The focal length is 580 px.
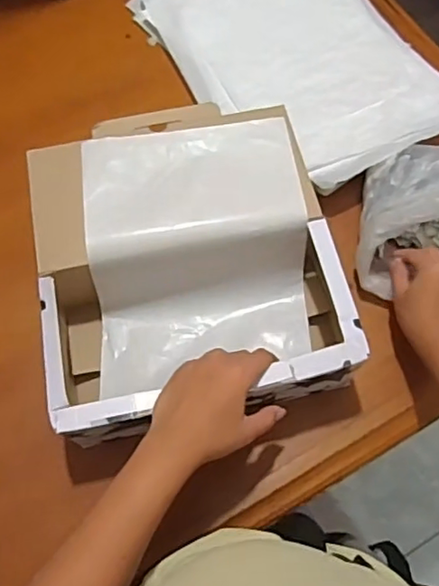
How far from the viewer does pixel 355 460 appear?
1.931 ft

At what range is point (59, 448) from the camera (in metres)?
0.592

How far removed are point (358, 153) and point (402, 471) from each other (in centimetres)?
101.6

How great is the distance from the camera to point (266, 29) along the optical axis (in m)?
0.777

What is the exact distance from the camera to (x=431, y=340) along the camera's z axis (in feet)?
1.747

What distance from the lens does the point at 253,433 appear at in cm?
49.6

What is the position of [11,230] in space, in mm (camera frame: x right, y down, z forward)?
(-247, -75, 694)

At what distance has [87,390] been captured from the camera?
0.614 meters

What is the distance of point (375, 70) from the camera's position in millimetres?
737

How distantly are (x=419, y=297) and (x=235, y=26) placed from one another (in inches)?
18.12

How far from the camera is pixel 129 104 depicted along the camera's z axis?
2.494 ft

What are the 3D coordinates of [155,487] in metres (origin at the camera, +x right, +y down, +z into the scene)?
(-0.046, 0.139, 0.433)

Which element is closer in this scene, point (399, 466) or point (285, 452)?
point (285, 452)

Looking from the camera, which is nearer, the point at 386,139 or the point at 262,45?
the point at 386,139

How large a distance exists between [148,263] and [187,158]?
0.380 feet

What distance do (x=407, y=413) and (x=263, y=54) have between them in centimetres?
49.0

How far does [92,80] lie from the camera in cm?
77.2

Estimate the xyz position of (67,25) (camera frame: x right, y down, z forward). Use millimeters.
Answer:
(-215, -377, 804)

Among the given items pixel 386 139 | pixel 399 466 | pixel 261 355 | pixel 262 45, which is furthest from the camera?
pixel 399 466

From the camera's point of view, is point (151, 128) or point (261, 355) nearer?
point (261, 355)

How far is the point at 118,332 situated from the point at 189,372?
143mm

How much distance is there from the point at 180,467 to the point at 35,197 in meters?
0.306

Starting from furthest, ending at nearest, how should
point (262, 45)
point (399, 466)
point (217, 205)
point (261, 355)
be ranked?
point (399, 466)
point (262, 45)
point (217, 205)
point (261, 355)
